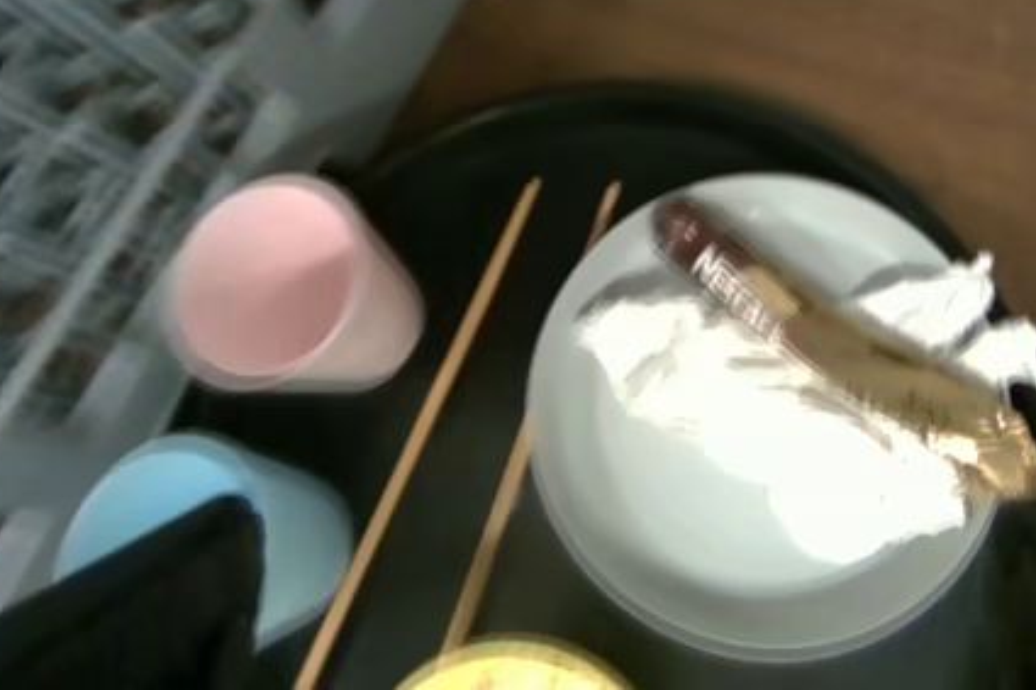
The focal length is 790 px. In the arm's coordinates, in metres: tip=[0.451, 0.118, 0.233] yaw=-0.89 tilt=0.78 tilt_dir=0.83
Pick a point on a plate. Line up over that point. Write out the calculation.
Plate: at (678, 542)
Spot straight below the gripper: (707, 536)
Error right in the image ≈ -0.012 m
Error up in the image ≈ -0.002 m
Image right, in the arm's axes = (cos(yaw), sin(yaw)) = (cos(-0.89), sin(-0.89)) = (0.629, -0.777)
Image up, in the arm's axes = (-sin(yaw), cos(yaw)) = (0.777, 0.629)
Move = error right × image right + error up × image up = -0.012 × (0.629, -0.777) + (-0.002) × (0.777, 0.629) = (-0.009, 0.008) m
New position = tip + move = (0.451, 0.118) + (-0.009, 0.008) = (0.442, 0.126) m
Length of the move = √((-0.009)² + 0.008²) = 0.012 m
Already lined up (within 0.02 m)? 0.012 < 0.02, so yes
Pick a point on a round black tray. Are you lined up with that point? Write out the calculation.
Round black tray: at (652, 137)
Spot straight below the gripper: (707, 536)
Error right in the image ≈ -0.020 m
Error up in the image ≈ 0.177 m
Image right, in the arm's axes = (cos(yaw), sin(yaw)) = (cos(-0.89), sin(-0.89)) = (0.629, -0.777)
Image up, in the arm's axes = (-sin(yaw), cos(yaw)) = (0.777, 0.629)
Move = error right × image right + error up × image up = -0.020 × (0.629, -0.777) + 0.177 × (0.777, 0.629) = (0.125, 0.127) m
New position = tip + move = (0.451, 0.118) + (0.125, 0.127) = (0.576, 0.245) m
Length of the move = √(0.125² + 0.127²) = 0.178 m
Lined up (within 0.02 m)? 0.178 ≥ 0.02, so no
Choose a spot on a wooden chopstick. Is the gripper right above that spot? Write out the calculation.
Wooden chopstick: at (510, 237)
Spot straight below the gripper: (707, 536)
Error right in the image ≈ -0.087 m
Error up in the image ≈ 0.131 m
Image right, in the arm's axes = (cos(yaw), sin(yaw)) = (cos(-0.89), sin(-0.89)) = (0.629, -0.777)
Image up, in the arm's axes = (-sin(yaw), cos(yaw)) = (0.777, 0.629)
Move = error right × image right + error up × image up = -0.087 × (0.629, -0.777) + 0.131 × (0.777, 0.629) = (0.047, 0.150) m
New position = tip + move = (0.451, 0.118) + (0.047, 0.150) = (0.498, 0.268) m
Length of the move = √(0.047² + 0.150²) = 0.157 m
Lined up (within 0.02 m)? 0.157 ≥ 0.02, so no
